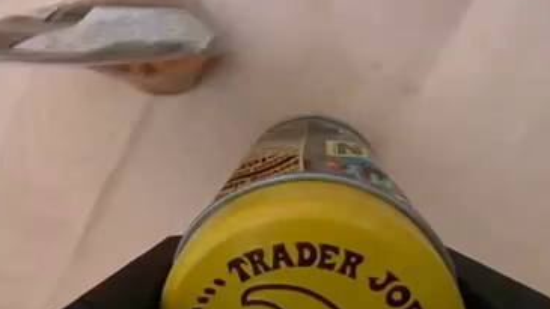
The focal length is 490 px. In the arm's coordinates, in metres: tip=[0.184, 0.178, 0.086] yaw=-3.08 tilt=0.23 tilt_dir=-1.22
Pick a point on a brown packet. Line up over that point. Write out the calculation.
Brown packet: at (137, 33)
Spot straight below the gripper: (299, 264)
Gap right in the image ≈ -0.043 m
Gap up in the image ≈ 0.055 m
Image right, in the arm's axes = (cos(yaw), sin(yaw)) = (cos(-3.08), sin(-3.08)) = (-0.998, -0.062)
Image up, in the arm's axes = (-sin(yaw), cos(yaw)) = (0.062, -0.998)
Move = gap right · image right + gap up · image up = -0.043 · (-0.998, -0.062) + 0.055 · (0.062, -0.998) = (0.046, -0.052) m
Target = tip + move = (0.184, 0.178) + (0.046, -0.052) = (0.230, 0.126) m
Distance to move = √(0.046² + (-0.052)²) = 0.069 m
Lined up before moving (within 0.02 m)? 0.069 ≥ 0.02, so no
